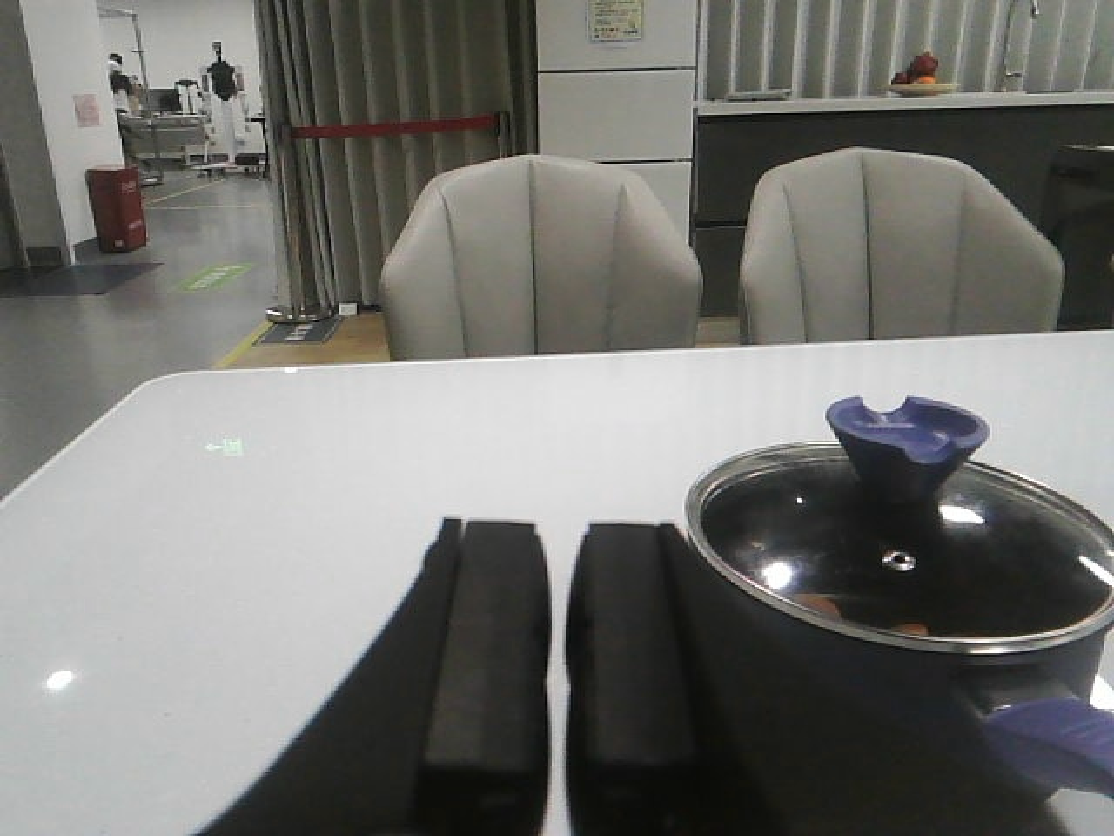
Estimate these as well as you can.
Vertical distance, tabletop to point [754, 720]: 22 cm
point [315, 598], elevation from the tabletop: 0 cm
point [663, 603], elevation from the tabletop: 21 cm
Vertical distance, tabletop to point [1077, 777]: 8 cm
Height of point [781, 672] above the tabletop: 21 cm
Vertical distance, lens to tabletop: 27 cm
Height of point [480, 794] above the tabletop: 21 cm
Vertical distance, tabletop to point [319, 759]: 22 cm
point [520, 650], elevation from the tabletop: 21 cm
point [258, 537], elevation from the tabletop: 0 cm
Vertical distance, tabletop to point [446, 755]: 21 cm
